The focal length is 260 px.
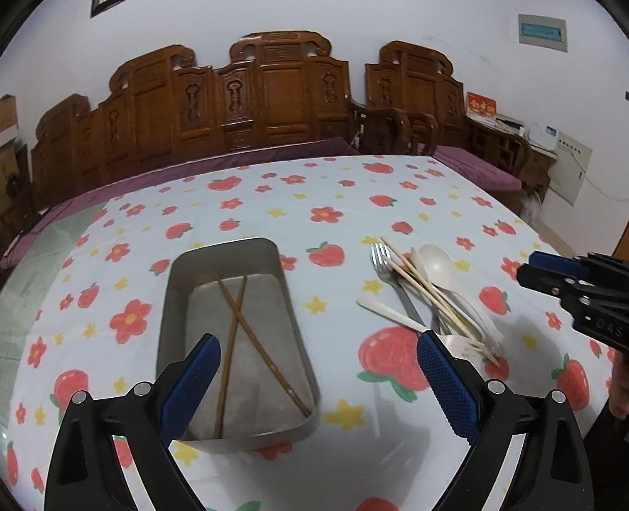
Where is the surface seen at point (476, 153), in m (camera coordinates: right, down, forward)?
(1.000, -0.644, 1.259)

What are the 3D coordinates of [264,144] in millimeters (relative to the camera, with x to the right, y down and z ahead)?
(-252, -559, 1185)

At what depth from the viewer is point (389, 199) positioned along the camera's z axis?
481mm

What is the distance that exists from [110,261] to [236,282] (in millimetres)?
269

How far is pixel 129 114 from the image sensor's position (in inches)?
36.86

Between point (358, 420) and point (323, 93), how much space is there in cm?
137.0

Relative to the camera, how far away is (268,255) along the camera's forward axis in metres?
0.29

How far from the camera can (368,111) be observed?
957mm

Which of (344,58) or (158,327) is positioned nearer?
(158,327)

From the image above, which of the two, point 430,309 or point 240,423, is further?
point 430,309

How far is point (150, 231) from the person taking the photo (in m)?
0.41

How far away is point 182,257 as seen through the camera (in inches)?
10.39

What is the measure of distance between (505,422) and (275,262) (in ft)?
0.88

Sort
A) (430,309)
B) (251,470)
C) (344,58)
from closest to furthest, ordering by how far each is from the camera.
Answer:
(251,470)
(430,309)
(344,58)

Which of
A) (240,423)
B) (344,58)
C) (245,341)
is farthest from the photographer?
(344,58)

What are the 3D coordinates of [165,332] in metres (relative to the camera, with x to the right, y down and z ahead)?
(-0.133, 0.067, 0.191)

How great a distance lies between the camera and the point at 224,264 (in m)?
0.29

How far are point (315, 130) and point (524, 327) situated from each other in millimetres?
1246

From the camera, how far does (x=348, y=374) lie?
0.21m

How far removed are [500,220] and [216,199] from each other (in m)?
0.60

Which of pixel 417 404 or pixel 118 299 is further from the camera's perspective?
pixel 118 299

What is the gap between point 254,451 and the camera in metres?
0.16

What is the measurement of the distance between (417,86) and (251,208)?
4.525 ft
